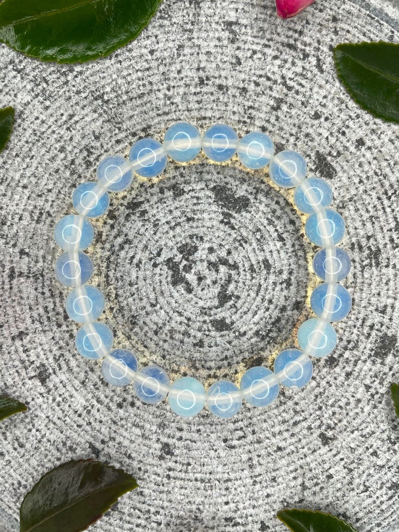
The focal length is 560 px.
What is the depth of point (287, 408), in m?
0.123
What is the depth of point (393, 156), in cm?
12.2
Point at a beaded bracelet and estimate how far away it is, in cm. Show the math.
Pixel: (95, 301)
Endpoints: (65, 216), (335, 333)
Size in the image = √((335 - 65)² + (333 - 216)²) = 294 px
True size ≈ 6.3 cm
Distance from the camera = focal length · true size / size in the image = 560 · 6.3 / 294 = 12.0 cm
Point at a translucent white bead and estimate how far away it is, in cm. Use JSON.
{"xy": [186, 396], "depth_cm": 11.9}
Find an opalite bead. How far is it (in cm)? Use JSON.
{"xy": [293, 368], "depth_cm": 12.0}
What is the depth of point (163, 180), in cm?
12.5
